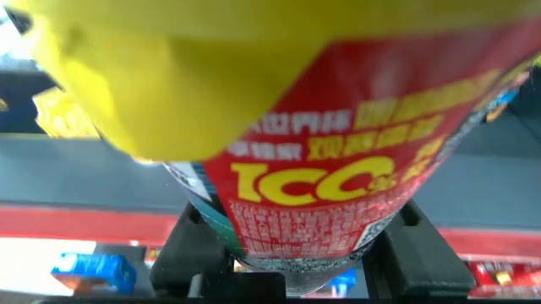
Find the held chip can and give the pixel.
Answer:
(339,169)

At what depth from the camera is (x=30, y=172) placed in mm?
338

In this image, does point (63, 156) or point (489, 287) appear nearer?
point (63, 156)

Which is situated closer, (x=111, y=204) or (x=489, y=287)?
(x=111, y=204)

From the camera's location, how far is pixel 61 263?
1.811 ft

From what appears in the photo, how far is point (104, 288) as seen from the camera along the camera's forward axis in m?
0.578

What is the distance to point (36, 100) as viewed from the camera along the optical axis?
0.331m

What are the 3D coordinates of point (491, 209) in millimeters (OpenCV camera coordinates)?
(284, 72, 363)

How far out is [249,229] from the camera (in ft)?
0.193

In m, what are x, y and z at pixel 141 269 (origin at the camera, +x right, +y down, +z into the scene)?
(-0.302, 0.262, 0.626)

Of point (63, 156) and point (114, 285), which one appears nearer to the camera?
point (63, 156)

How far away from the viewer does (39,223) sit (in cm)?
31.6

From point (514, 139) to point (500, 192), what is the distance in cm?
15.5

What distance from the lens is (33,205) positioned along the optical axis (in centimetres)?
31.1

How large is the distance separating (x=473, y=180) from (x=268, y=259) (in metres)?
0.434

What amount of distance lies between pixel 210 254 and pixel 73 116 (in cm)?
37.1

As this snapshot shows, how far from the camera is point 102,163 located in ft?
1.169

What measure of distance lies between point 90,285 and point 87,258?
5.8 centimetres
